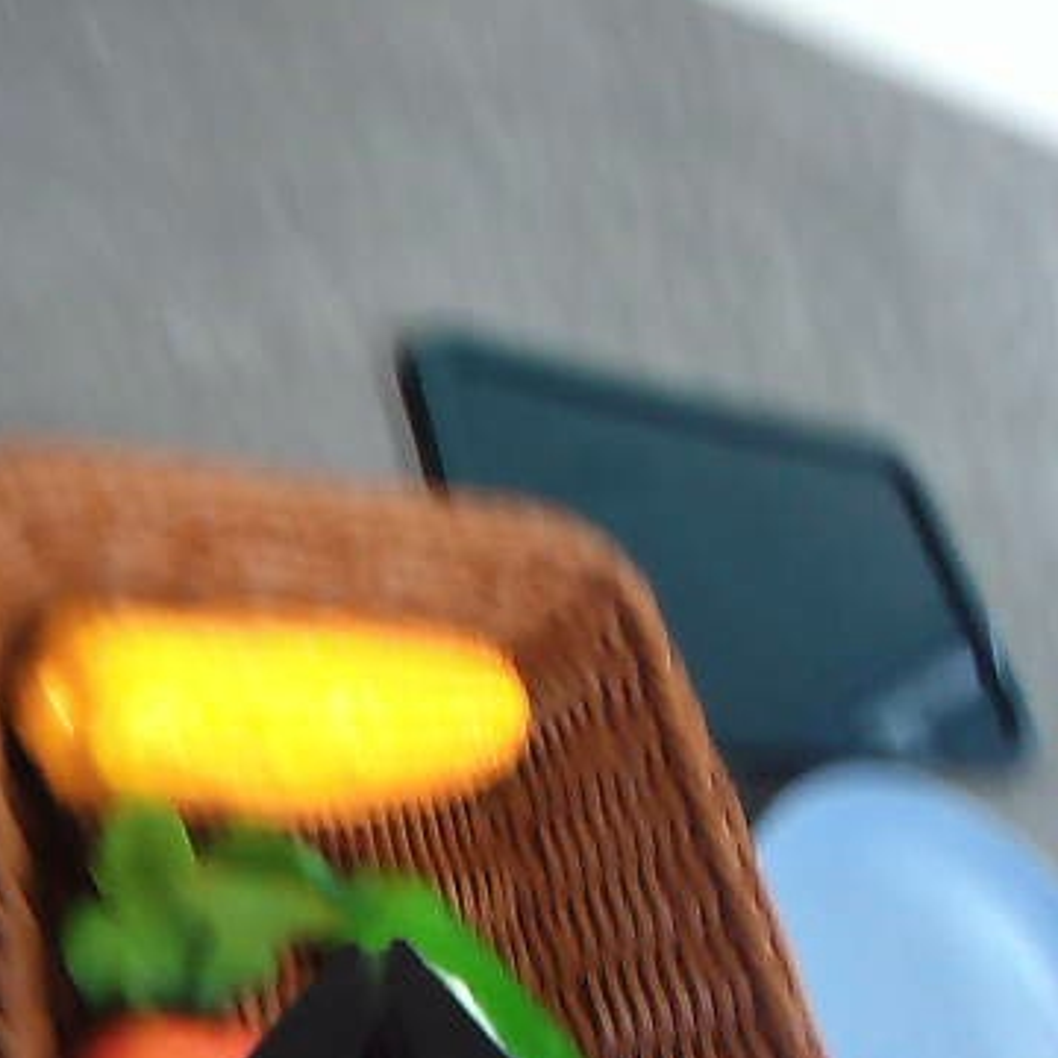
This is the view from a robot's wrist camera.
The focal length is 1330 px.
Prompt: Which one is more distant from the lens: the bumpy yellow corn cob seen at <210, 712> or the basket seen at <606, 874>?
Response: basket

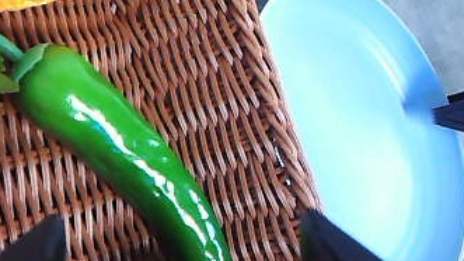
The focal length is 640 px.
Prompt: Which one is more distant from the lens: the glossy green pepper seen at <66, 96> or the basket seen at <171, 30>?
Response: basket

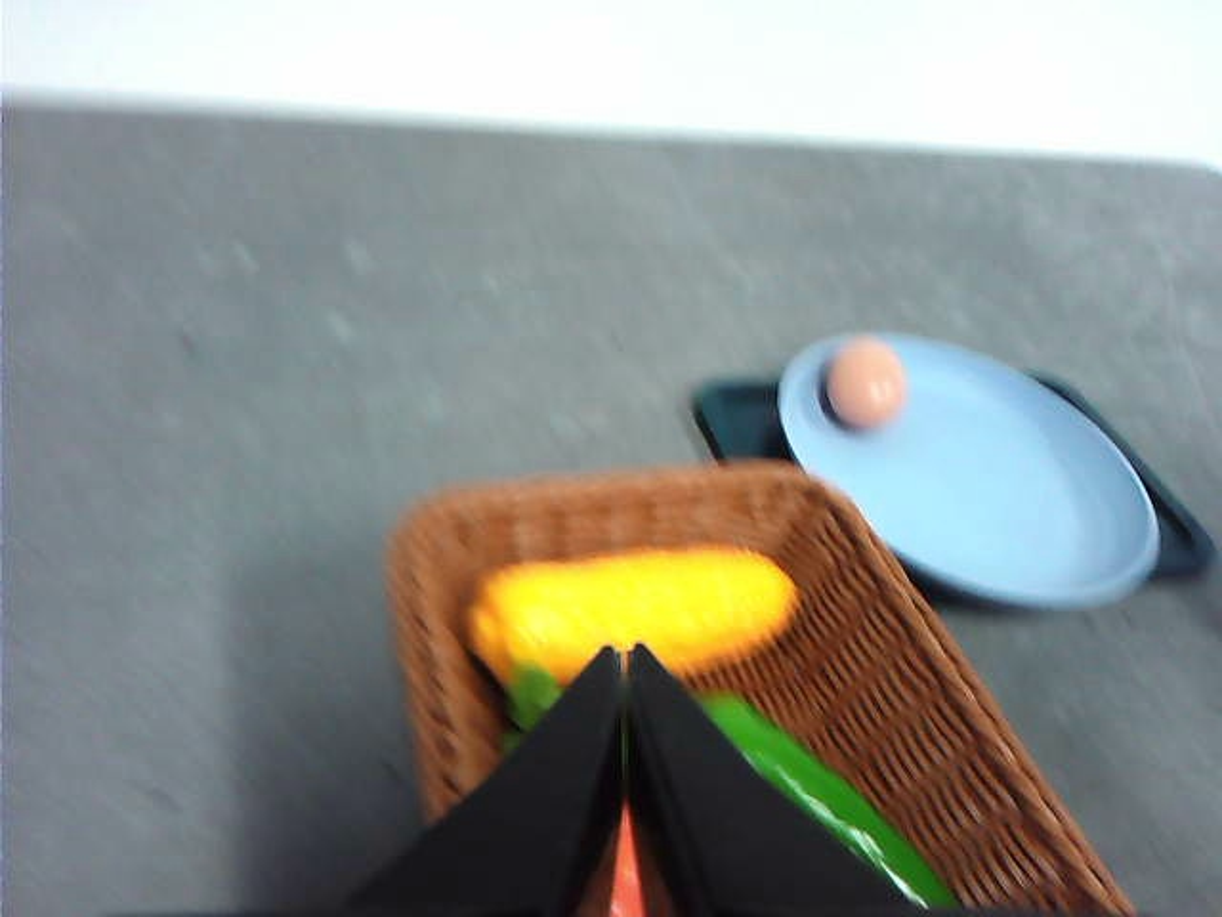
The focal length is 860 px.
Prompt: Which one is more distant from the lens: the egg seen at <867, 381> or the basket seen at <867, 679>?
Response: egg

